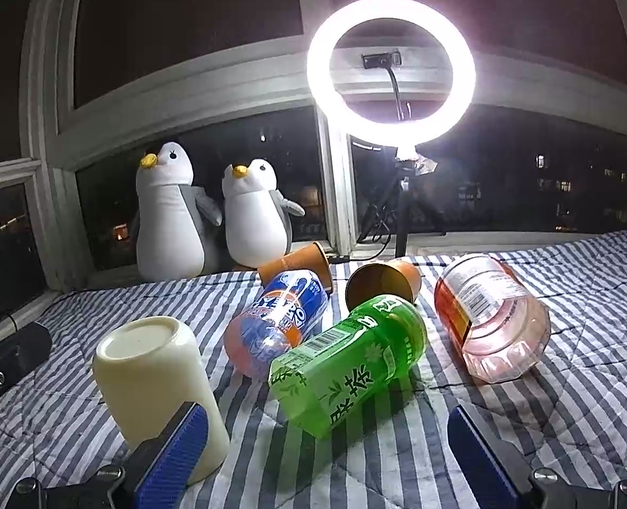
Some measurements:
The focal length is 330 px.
Between the spot at x=540, y=380 and the spot at x=499, y=432, which is further from where the shot was taken? Tell me briefly. The spot at x=540, y=380 sits farther back.
What's the straight distance from the spot at x=235, y=376 over to the spot at x=214, y=474? Tell me briefly. About 11.7 centimeters.
The spot at x=356, y=292 nearer to the lens than the spot at x=467, y=258? Yes or no? no
